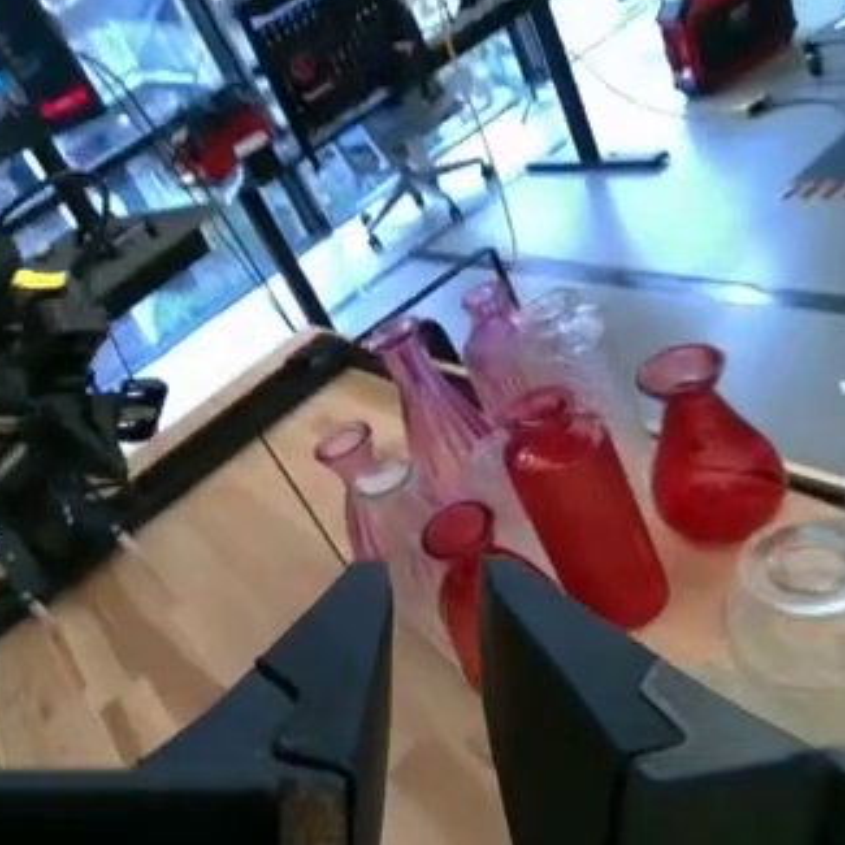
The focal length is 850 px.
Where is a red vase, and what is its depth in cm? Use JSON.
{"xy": [718, 471], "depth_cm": 43.8}
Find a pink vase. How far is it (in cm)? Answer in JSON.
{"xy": [487, 302], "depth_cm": 53.1}
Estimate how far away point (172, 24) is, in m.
3.211
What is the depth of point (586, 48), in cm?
376.2
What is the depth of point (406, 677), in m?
0.547
